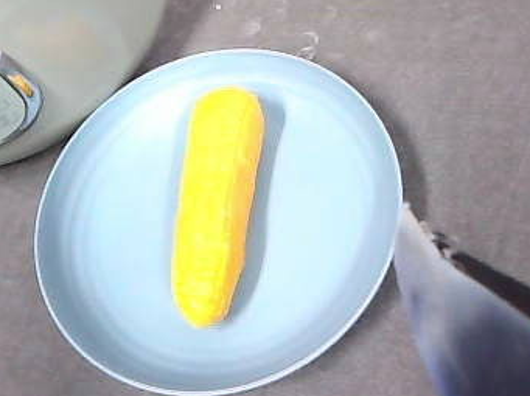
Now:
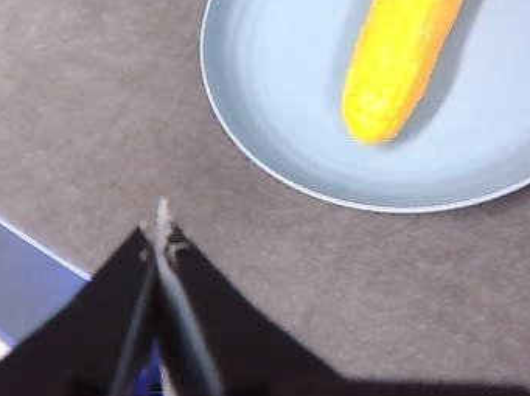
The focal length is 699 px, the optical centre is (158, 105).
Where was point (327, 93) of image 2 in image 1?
[161, 284]
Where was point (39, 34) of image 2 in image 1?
out of view
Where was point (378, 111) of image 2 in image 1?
[204, 294]
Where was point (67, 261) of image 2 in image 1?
out of view
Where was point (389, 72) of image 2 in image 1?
[205, 256]
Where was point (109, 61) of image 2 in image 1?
out of view
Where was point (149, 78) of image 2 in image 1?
out of view
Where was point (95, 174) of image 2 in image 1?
out of view
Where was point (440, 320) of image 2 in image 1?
out of view
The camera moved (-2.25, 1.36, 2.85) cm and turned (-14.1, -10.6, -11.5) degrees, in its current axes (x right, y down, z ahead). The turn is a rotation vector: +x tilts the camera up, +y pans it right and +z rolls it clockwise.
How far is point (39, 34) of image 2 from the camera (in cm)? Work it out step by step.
Match in image 1: out of view, so can't triangulate
Estimated depth ≈ 45.4 cm
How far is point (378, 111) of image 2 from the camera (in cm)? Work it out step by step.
Match in image 1: (204, 294)
Lens distortion: small
Corrected for the turn = (204, 294) rotated by (14.1, 10.6, 11.5) degrees = (311, 139)
Shift in x = 311 - 378 = -67 px
Pixels from centre = 311 - 158 = 153 px
Depth = (focal length × move right - pixels from centre × move ahead) / shift = (699 × (-2.25) - 153 × 2.85) / (-67) = (-1572.75 - 436.05) / (-67) = -2008.8 / (-67) = 30.0 cm
